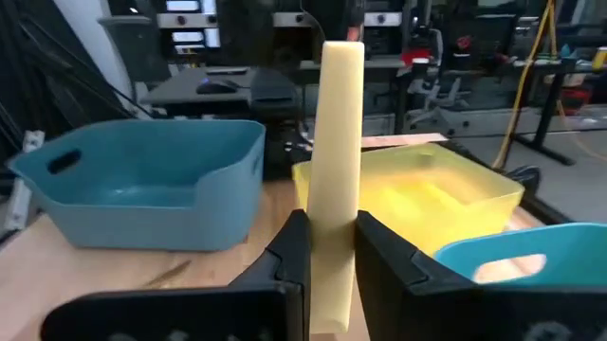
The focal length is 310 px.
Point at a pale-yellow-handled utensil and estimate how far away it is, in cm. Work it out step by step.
Pixel: (339, 142)
Endpoints: (309, 186), (359, 189)
Apparent span = sqrt((359 - 309)**2 + (189 - 186)**2) = 50 px
Physical span ~ 1.6 cm
Distance = focal length * physical span / apparent span = 310 * 1.6 / 50 = 9.9 cm
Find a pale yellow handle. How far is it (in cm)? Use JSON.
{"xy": [338, 205], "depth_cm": 9.9}
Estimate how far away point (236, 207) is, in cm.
36.1
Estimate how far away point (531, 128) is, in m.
3.186
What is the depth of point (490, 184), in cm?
42.2
